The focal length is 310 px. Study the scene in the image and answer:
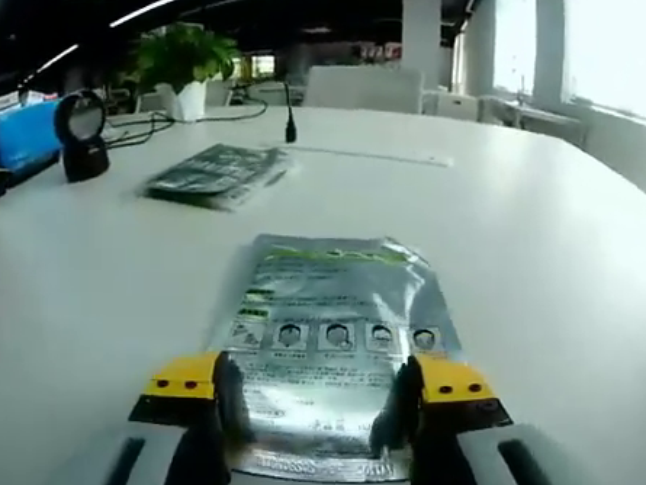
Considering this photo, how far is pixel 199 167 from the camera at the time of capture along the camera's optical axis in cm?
33.1

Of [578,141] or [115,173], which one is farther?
[578,141]

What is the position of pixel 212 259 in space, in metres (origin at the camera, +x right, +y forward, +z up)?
(-0.074, 0.199, -0.012)

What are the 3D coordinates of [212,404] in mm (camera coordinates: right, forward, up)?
(-30, 73, -46)

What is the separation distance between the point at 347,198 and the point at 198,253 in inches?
5.81

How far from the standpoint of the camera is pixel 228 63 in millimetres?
763

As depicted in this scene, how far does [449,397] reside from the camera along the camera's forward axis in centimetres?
7.5

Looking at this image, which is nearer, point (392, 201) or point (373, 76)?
point (392, 201)

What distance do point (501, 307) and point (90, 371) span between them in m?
0.221

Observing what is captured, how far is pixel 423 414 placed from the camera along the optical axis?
7.1cm

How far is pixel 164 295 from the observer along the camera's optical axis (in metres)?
0.164

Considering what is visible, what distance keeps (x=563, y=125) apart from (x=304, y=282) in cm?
165.8

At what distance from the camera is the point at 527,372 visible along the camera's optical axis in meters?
0.113

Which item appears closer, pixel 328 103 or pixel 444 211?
pixel 444 211

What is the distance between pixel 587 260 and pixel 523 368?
144 mm

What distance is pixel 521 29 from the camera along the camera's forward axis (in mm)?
1918

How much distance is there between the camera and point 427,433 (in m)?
0.066
